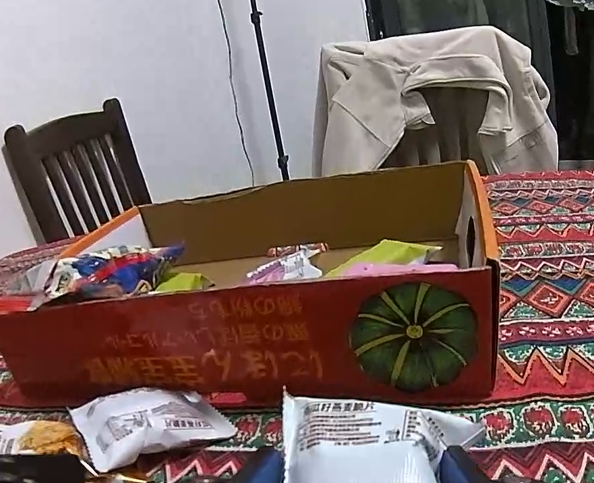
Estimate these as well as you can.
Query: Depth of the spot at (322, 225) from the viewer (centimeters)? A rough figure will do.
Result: 45
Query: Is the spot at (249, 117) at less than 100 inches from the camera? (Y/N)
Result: Y
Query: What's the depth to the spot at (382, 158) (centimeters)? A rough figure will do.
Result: 113
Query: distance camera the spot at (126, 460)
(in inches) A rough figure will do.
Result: 8
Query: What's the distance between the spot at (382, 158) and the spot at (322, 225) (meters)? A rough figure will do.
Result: 0.72
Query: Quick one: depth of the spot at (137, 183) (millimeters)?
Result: 1237
